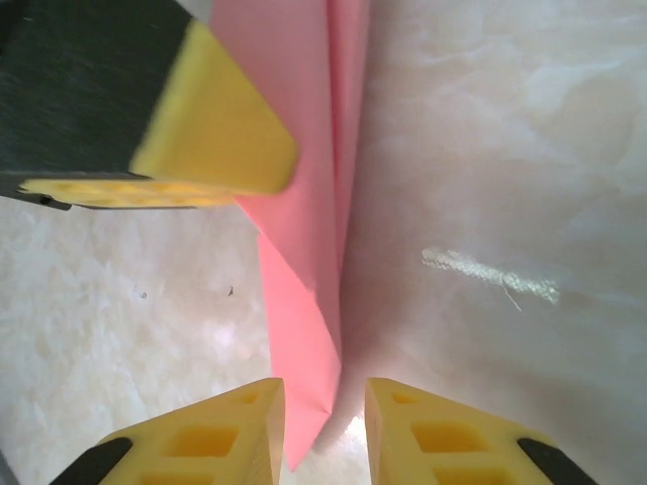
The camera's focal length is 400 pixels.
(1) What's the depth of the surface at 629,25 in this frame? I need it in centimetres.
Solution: 10.9 cm
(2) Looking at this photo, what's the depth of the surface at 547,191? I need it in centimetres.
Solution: 11.6 cm
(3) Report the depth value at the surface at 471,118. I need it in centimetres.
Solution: 13.1 cm
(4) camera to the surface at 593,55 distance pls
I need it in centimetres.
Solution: 11.3 cm
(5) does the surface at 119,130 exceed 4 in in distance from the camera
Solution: no
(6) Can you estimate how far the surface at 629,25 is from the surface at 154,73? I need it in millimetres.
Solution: 125 mm
